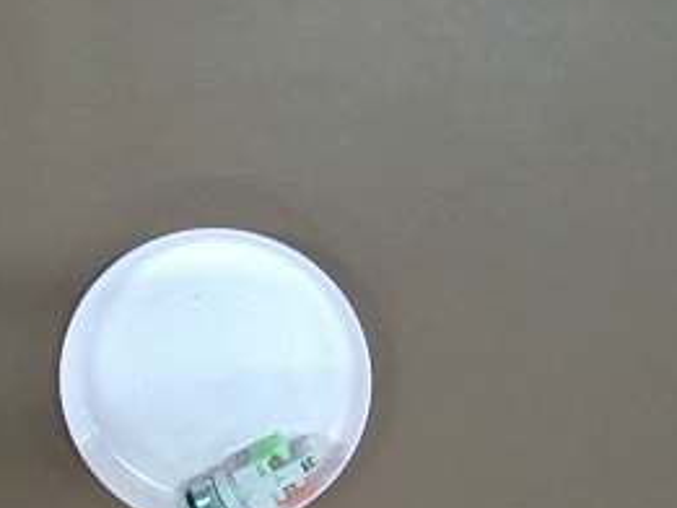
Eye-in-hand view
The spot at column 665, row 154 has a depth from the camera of 61 centimeters.
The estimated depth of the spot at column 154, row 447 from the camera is 61 centimeters.
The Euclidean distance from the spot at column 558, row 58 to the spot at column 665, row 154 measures 8 centimeters.
